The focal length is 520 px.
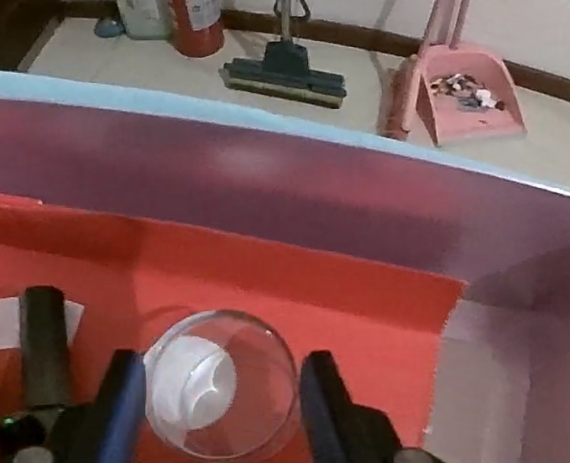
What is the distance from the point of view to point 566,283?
0.136 metres

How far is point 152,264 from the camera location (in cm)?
16.7

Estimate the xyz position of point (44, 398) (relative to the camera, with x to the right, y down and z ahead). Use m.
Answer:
(-0.071, 0.051, 0.137)

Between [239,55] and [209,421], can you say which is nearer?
[209,421]

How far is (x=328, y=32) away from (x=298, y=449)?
1.224m

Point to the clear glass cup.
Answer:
[223,385]

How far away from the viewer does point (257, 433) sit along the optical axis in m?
0.147

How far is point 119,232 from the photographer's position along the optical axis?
15.7cm

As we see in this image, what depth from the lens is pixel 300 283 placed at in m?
0.158

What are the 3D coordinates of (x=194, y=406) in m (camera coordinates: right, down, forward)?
(-0.027, 0.054, 0.151)

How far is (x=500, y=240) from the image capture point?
134 mm

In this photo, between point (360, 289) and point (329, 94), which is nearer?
point (360, 289)

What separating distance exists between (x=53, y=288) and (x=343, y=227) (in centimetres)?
9.5

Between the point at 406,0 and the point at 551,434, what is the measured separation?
3.800 feet

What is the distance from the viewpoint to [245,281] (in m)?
0.163

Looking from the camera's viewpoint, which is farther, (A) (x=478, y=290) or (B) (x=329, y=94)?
(B) (x=329, y=94)

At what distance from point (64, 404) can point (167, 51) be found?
4.128 ft

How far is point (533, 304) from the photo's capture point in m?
0.155
